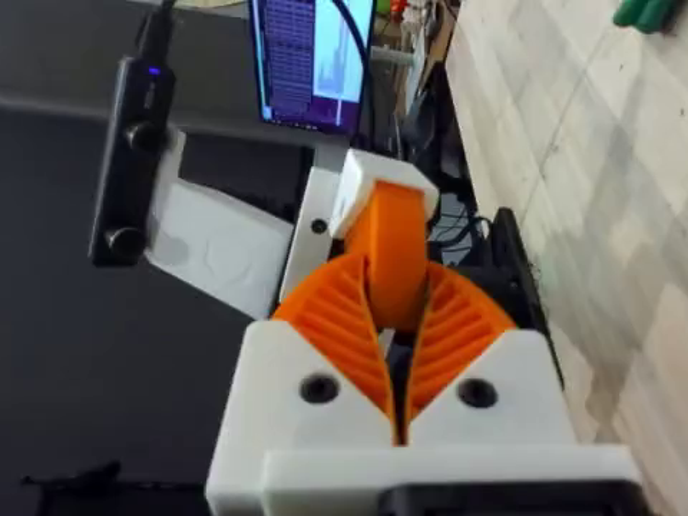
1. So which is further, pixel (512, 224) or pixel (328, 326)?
Of pixel (512, 224) and pixel (328, 326), the one farther from the camera is pixel (512, 224).
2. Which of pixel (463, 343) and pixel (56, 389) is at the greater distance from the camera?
Measured from the camera, the farther of pixel (463, 343) and pixel (56, 389) is pixel (56, 389).
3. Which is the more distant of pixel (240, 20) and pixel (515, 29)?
Of pixel (240, 20) and pixel (515, 29), the more distant from the viewpoint is pixel (240, 20).
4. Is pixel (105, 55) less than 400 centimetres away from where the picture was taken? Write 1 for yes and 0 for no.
1
